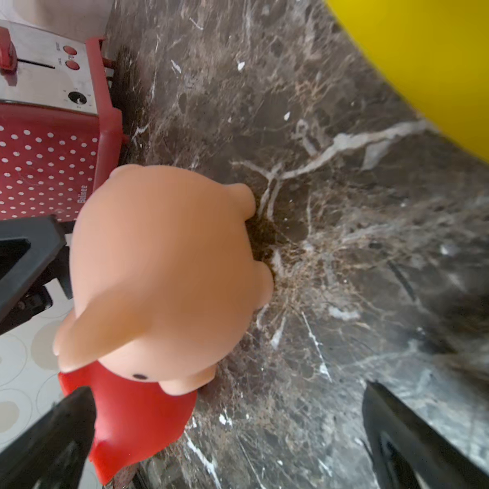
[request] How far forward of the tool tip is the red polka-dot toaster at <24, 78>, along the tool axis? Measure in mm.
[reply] 300 mm from the fingertips.
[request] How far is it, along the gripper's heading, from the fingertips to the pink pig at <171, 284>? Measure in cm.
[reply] Estimated 3 cm.
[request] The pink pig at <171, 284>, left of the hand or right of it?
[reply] Easy: left.
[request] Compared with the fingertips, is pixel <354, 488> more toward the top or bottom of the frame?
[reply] Pixel <354, 488> is nearer the bottom of the frame than the fingertips.
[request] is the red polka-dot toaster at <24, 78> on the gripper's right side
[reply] no
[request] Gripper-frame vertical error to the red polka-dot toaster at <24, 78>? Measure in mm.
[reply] Move the gripper 106 mm up.
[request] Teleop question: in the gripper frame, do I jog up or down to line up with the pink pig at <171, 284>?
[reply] The gripper should go up.
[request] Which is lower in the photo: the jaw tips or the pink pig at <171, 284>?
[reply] In the photo, the jaw tips appear lower than the pink pig at <171, 284>.
